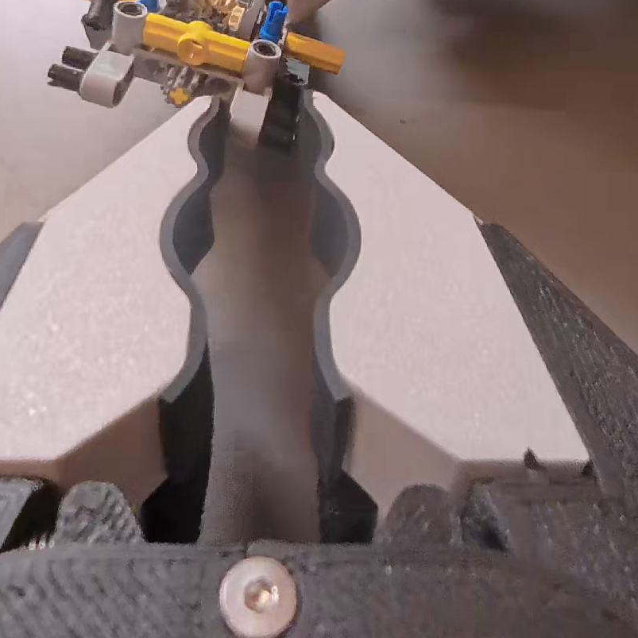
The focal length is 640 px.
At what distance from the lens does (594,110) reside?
18.3 cm

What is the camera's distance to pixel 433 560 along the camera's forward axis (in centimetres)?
6.0

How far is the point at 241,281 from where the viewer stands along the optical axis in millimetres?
170

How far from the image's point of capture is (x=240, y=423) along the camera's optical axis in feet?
0.540

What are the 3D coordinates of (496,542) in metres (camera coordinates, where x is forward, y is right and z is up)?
(0.068, 0.016, -0.019)

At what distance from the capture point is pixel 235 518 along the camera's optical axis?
161mm

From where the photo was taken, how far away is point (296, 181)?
176 mm

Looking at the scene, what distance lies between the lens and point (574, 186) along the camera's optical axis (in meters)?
0.178

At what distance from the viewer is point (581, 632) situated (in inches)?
2.28

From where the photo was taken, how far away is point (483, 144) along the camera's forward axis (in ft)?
0.590
